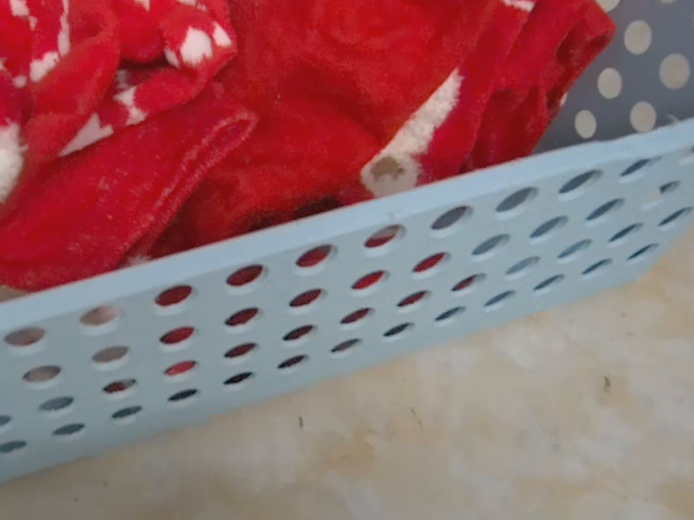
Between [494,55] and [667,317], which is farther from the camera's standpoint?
[667,317]

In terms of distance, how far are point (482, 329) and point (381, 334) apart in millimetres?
41

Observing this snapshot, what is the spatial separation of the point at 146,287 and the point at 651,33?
0.553 ft

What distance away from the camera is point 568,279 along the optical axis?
0.21 metres

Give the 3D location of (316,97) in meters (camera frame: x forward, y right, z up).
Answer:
(0.171, -0.009, 0.039)

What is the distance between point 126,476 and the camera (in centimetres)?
17.0

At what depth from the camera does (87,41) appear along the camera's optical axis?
14.9 centimetres

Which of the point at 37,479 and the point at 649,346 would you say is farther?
the point at 649,346

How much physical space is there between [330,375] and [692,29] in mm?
130

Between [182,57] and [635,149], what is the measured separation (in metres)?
0.10

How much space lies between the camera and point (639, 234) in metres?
0.20

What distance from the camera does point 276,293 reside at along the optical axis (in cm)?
13.9

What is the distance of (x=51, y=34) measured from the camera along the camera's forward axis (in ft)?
0.53

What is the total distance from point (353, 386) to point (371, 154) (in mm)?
62

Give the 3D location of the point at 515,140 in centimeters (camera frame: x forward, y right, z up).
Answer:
(20.5, 4.4, 3.2)

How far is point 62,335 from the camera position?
0.12 meters

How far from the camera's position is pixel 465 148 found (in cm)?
19.0

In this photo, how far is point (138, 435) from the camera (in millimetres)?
172

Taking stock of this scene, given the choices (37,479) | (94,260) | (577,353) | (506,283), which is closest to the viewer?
(94,260)

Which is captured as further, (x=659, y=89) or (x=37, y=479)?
(x=659, y=89)

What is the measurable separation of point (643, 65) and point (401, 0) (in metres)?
0.09

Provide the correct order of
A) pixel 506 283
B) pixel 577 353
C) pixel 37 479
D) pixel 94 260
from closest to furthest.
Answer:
pixel 94 260 < pixel 37 479 < pixel 506 283 < pixel 577 353

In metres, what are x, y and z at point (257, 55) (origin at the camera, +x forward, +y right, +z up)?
(0.166, -0.023, 0.049)
